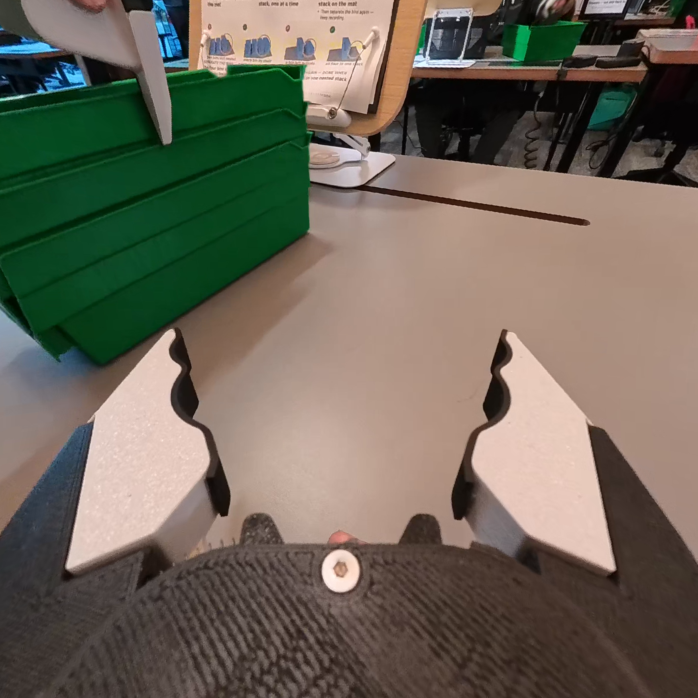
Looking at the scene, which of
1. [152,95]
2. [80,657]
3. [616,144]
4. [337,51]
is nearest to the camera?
[80,657]

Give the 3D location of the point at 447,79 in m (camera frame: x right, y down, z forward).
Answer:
(0.435, -1.191, 1.420)

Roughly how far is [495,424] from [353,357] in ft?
0.59

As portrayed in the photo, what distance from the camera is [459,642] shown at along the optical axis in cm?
4.3

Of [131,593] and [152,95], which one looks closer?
[131,593]

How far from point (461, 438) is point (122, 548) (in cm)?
19.2

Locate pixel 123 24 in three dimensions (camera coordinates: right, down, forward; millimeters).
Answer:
(-127, -183, 176)

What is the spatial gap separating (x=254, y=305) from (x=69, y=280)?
13.6 cm

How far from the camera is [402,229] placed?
1.318ft

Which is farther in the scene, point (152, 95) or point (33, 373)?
point (33, 373)

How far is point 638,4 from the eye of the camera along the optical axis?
2.16 m

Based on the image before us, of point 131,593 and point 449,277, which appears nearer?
point 131,593

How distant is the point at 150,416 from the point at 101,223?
19.5 centimetres

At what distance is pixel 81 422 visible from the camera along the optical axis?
0.724 feet

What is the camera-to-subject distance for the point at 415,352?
0.852 ft

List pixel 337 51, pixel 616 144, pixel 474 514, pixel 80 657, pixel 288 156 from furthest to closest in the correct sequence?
pixel 616 144 > pixel 337 51 > pixel 288 156 > pixel 474 514 > pixel 80 657

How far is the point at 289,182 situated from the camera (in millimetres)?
329

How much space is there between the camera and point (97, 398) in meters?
0.23

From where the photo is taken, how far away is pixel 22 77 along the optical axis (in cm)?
257.4

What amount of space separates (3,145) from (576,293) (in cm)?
41.9

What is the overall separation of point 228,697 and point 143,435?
0.180 ft

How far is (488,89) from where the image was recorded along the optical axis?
1.35 m

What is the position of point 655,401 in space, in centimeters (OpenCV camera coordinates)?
(20.9, 3.6, 22.5)
